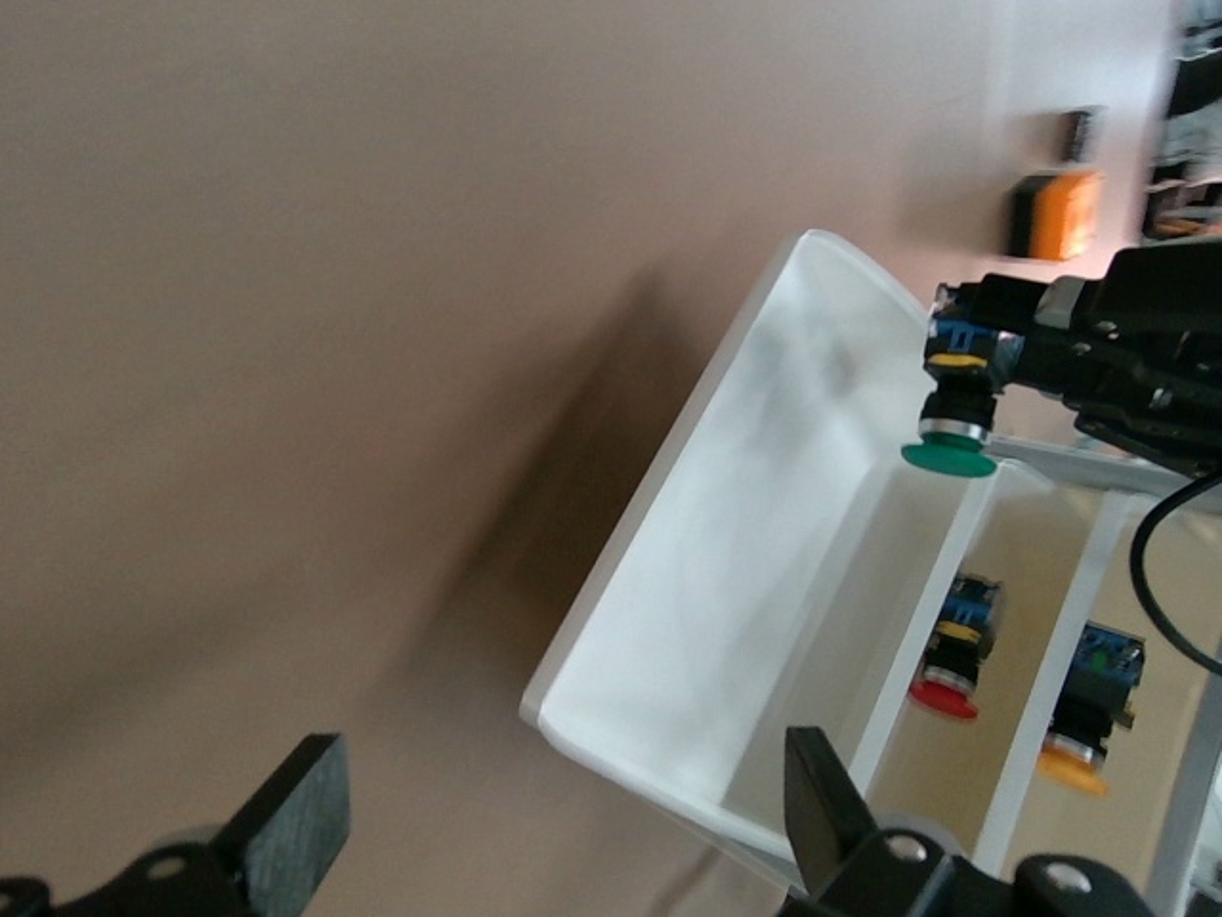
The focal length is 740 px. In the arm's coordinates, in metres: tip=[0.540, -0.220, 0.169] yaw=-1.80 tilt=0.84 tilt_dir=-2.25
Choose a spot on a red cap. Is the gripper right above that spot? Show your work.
Red cap: at (948, 660)
Going straight down, the gripper lands at: (263, 509)
Error right in the picture: about 0.292 m
Error up in the picture: about -0.152 m
Picture right, in the arm's axes = (cos(yaw), sin(yaw)) = (cos(-1.80), sin(-1.80)) = (-0.227, -0.974)
Picture up, in the arm's axes = (-sin(yaw), cos(yaw)) = (0.974, -0.227)
Move = error right * picture right + error up * picture up = 0.292 * (-0.227, -0.974) + (-0.152) * (0.974, -0.227) = (-0.214, -0.250) m
New position = tip + move = (0.540, -0.220) + (-0.214, -0.250) = (0.326, -0.470) m
Distance to move = sqrt((-0.214)^2 + (-0.250)^2) = 0.329 m
Lined up (within 0.02 m)? 0.329 >= 0.02, so no
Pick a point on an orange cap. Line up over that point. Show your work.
Orange cap: at (1089, 709)
Going straight down, the gripper lands at: (263, 509)
Error right in the picture: about 0.291 m
Error up in the picture: about -0.144 m
Picture right, in the arm's axes = (cos(yaw), sin(yaw)) = (cos(-1.80), sin(-1.80)) = (-0.227, -0.974)
Picture up, in the arm's axes = (-sin(yaw), cos(yaw)) = (0.974, -0.227)
Move = error right * picture right + error up * picture up = 0.291 * (-0.227, -0.974) + (-0.144) * (0.974, -0.227) = (-0.206, -0.251) m
New position = tip + move = (0.540, -0.220) + (-0.206, -0.251) = (0.334, -0.471) m
Distance to move = sqrt((-0.206)^2 + (-0.251)^2) = 0.325 m
Lined up before the move (within 0.02 m)? 0.325 >= 0.02, so no
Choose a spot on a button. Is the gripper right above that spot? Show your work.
Button: at (951, 405)
Going straight down, the gripper lands at: (263, 509)
Error right in the picture: about 0.278 m
Error up in the picture: about 0.001 m
Picture right, in the arm's axes = (cos(yaw), sin(yaw)) = (cos(-1.80), sin(-1.80)) = (-0.227, -0.974)
Picture up, in the arm's axes = (-sin(yaw), cos(yaw)) = (0.974, -0.227)
Move = error right * picture right + error up * picture up = 0.278 * (-0.227, -0.974) + 0.001 * (0.974, -0.227) = (-0.062, -0.271) m
New position = tip + move = (0.540, -0.220) + (-0.062, -0.271) = (0.478, -0.491) m
Distance to move = sqrt((-0.062)^2 + (-0.271)^2) = 0.278 m
Lined up (within 0.02 m)? 0.278 >= 0.02, so no
